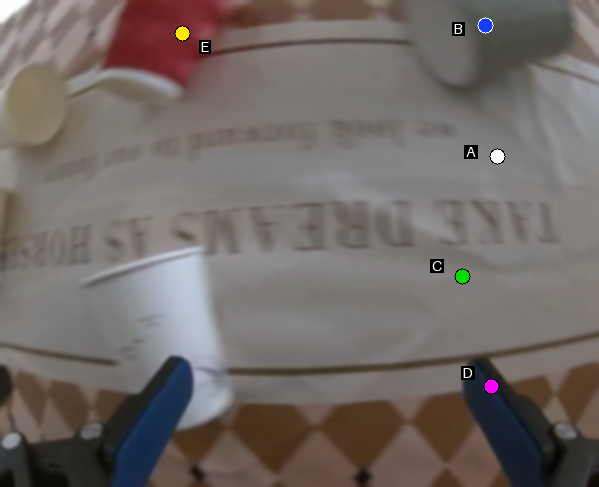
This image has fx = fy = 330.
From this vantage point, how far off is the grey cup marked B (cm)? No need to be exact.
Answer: 13 centimeters
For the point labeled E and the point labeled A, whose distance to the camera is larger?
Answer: the point labeled A
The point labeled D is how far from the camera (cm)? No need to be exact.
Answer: 8 centimeters
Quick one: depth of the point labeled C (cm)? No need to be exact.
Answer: 19 centimeters
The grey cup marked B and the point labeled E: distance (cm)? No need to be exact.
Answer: 18 centimeters
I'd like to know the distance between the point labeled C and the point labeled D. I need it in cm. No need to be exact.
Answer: 12 centimeters
